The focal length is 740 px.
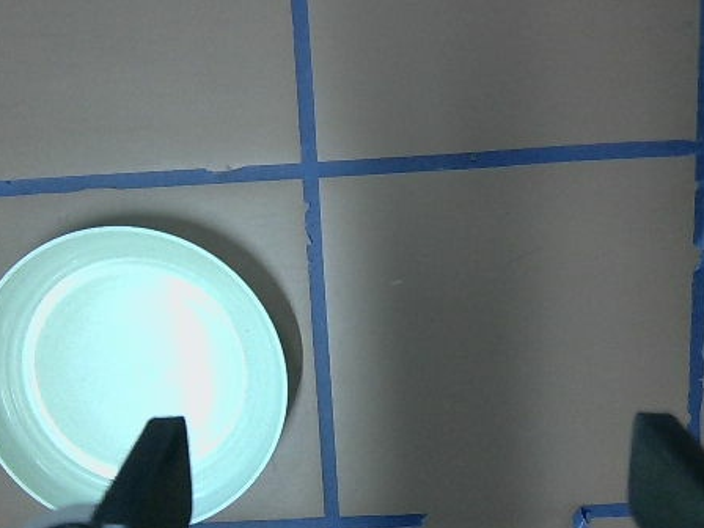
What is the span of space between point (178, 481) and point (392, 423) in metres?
0.347

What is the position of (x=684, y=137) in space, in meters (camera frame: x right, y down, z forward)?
(0.200, -0.076, 0.440)

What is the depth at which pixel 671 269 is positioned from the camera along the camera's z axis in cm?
45.2

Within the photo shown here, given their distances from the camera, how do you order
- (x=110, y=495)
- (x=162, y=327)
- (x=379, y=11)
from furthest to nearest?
(x=162, y=327)
(x=379, y=11)
(x=110, y=495)

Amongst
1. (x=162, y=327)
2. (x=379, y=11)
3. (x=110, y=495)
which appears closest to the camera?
(x=110, y=495)

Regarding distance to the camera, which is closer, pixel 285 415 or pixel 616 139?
pixel 616 139

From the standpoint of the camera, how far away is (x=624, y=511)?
1.570 feet

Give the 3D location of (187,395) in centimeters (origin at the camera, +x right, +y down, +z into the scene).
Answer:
(-10.4, 8.4, 46.9)

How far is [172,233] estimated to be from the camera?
45.8cm

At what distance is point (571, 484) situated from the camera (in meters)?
0.476

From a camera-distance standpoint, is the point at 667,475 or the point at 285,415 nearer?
the point at 667,475

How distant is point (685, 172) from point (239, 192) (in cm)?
27.2

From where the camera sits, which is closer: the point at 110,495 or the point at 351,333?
the point at 110,495

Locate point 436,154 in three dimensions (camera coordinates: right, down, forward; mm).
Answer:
(51, -66, 445)

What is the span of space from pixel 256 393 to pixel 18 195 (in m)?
0.193

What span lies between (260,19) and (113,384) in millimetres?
244

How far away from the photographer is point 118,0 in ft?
1.429

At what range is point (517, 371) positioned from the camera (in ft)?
1.526

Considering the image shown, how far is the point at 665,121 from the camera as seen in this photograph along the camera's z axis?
1.440 ft

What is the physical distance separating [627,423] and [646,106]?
0.199 metres

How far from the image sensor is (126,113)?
446 millimetres

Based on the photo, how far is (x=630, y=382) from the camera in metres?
0.464

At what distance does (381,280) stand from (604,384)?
0.513 ft
